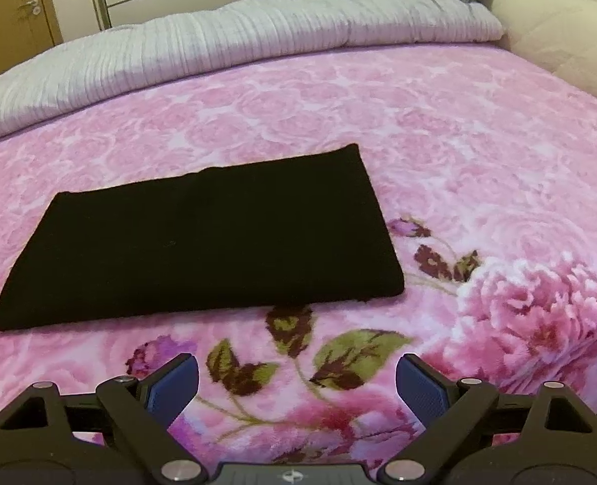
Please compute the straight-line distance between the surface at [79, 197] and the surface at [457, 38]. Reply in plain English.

The distance separating the surface at [79, 197] and the surface at [457, 38] is roughly 113.9 cm.

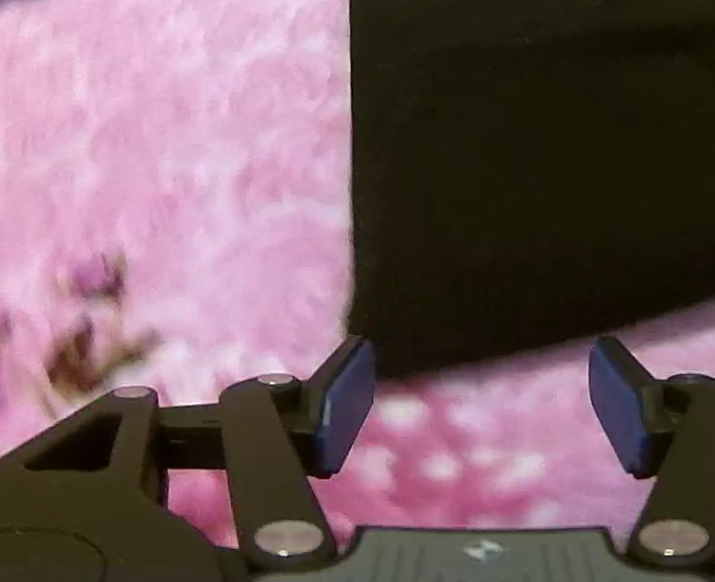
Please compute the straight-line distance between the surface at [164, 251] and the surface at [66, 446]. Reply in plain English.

The distance separating the surface at [164, 251] and the surface at [66, 446] is roughly 28.6 cm.

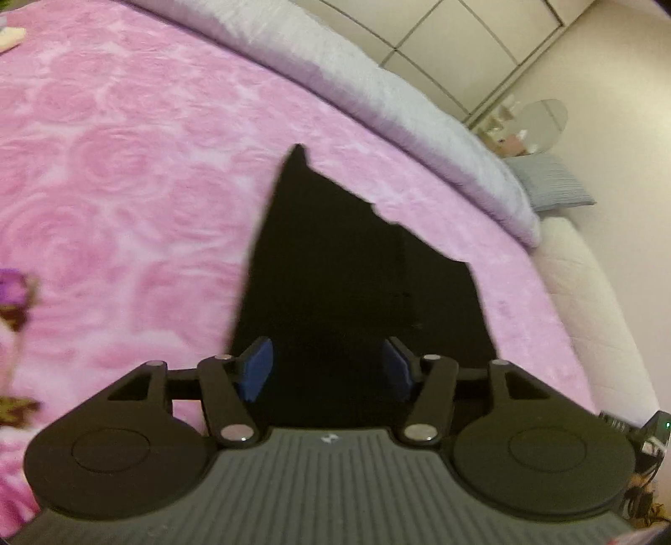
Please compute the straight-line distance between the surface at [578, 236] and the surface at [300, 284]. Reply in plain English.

The distance separating the surface at [578, 236] and the surface at [300, 284] is roughly 146.8 cm.

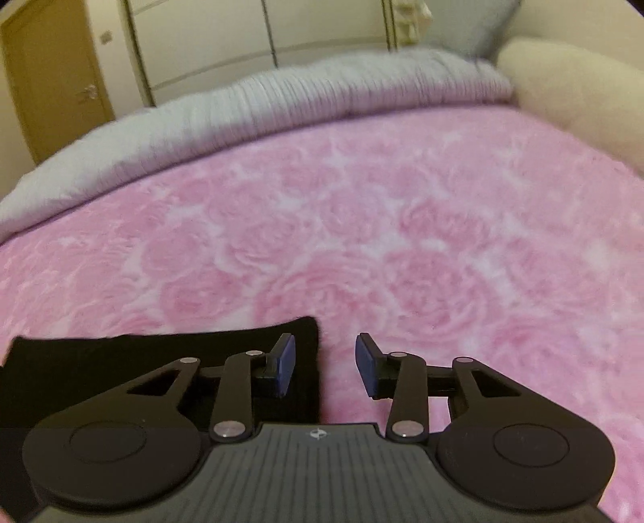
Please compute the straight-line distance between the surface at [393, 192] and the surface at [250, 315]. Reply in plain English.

The distance separating the surface at [393, 192] and the surface at [250, 315] is roughly 26.2 cm.

